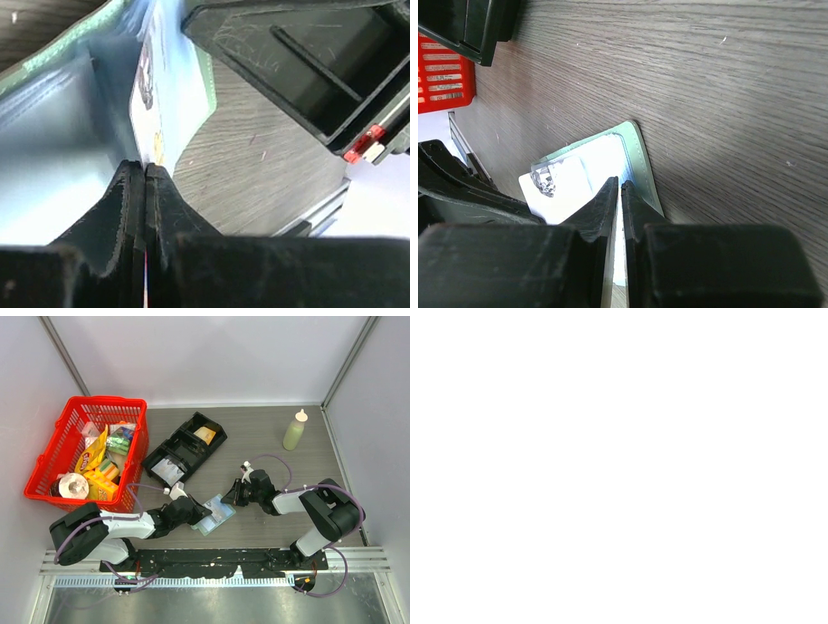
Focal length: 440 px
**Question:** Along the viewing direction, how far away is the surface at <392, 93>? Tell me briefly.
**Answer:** 190 millimetres.

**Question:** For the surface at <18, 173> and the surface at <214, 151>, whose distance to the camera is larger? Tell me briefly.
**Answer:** The surface at <214, 151>.

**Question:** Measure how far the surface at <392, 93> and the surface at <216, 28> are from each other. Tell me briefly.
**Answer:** Estimated: 79 millimetres.

